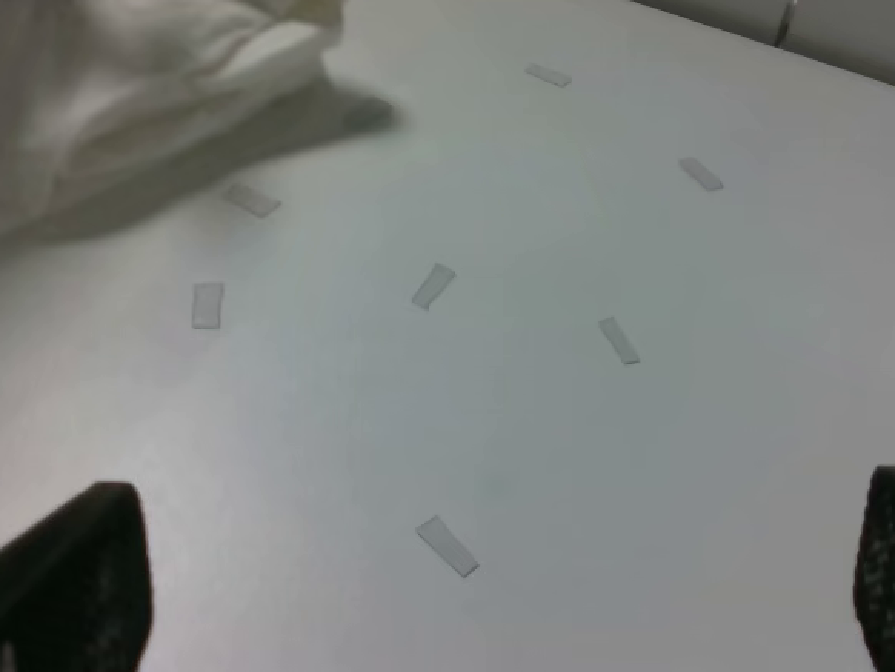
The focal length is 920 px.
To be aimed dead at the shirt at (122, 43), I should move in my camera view up.
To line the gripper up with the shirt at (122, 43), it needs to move 0.160 m left.
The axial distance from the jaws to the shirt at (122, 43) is 0.336 m.
